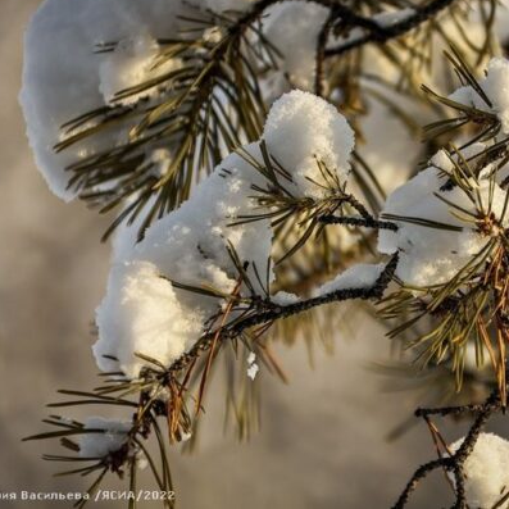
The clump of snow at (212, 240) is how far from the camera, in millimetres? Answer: 801 mm
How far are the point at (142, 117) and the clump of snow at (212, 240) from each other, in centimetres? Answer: 22.5 cm
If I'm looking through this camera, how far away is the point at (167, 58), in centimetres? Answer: 97.4 cm
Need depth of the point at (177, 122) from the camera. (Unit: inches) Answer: 39.2 in
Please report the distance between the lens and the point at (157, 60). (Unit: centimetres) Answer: 98.0 cm
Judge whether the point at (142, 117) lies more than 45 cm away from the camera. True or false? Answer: True
